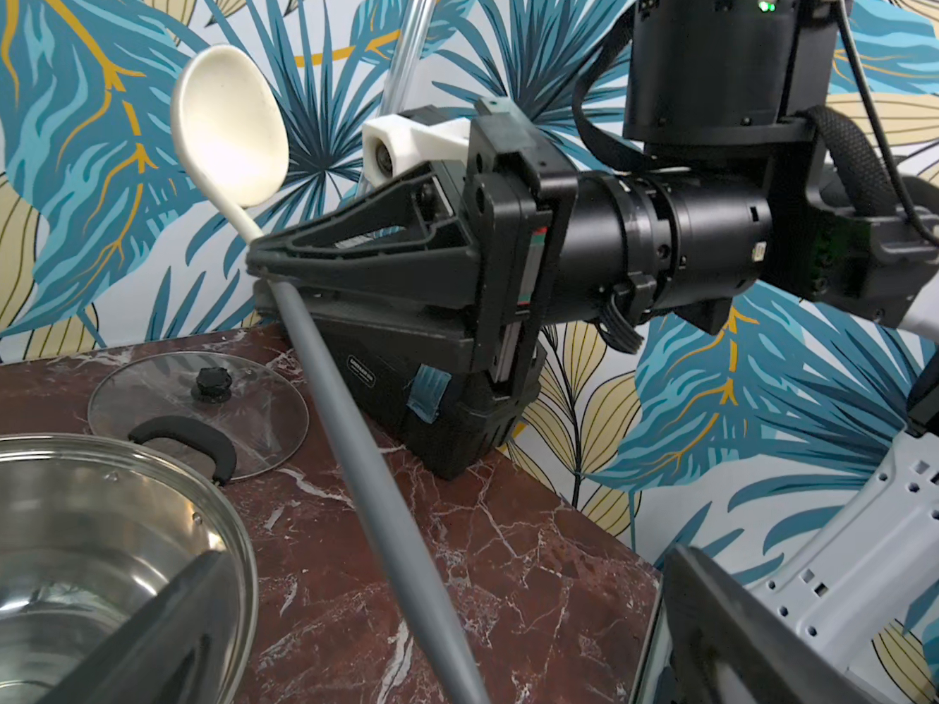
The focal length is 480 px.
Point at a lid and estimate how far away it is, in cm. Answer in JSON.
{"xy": [245, 401], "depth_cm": 64.0}
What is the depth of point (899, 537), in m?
0.321
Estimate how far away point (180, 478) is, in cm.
35.6
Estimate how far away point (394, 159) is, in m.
0.235
